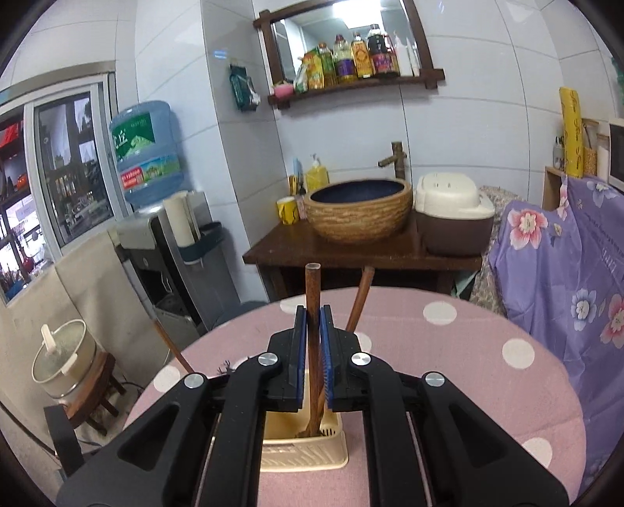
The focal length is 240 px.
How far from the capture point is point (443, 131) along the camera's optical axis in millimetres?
793

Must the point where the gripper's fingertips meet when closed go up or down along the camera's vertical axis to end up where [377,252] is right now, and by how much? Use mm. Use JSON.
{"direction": "up", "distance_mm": 33}

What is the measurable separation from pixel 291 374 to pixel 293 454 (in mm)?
171

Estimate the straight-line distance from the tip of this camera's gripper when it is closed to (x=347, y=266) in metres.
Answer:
0.588

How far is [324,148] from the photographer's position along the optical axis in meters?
1.013

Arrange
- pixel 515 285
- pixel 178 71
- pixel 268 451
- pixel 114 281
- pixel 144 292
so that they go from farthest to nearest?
1. pixel 144 292
2. pixel 114 281
3. pixel 178 71
4. pixel 515 285
5. pixel 268 451

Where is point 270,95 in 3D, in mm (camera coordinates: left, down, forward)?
(193, -720, 923)

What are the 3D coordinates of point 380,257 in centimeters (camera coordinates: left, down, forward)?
(-18.9, 1.6, 65.9)

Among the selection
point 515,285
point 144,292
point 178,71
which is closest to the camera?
point 515,285

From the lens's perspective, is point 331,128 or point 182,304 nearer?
point 182,304

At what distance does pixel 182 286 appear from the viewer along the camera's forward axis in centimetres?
78.0

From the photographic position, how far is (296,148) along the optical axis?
41.59 inches

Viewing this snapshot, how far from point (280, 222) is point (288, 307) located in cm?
61.4

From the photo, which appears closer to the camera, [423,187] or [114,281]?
[423,187]

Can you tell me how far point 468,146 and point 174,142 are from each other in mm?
1191

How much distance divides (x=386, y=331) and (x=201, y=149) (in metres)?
0.844

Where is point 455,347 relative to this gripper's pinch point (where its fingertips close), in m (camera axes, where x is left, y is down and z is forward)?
(-0.244, 0.128, 0.206)

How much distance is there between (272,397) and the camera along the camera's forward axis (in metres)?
0.062

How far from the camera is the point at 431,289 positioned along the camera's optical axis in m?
0.703

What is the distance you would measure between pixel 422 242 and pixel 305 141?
27.44 inches

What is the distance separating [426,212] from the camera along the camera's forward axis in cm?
55.4

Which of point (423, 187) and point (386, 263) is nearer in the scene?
point (423, 187)

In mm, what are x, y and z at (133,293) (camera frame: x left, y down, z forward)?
(805, 189, 841)

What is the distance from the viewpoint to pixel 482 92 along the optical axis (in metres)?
0.631

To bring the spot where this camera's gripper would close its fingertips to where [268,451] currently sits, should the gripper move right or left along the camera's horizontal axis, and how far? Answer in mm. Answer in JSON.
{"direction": "left", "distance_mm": 41}

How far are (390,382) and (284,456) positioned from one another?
7.60 inches

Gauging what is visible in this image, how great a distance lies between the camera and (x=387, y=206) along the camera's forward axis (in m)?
0.656
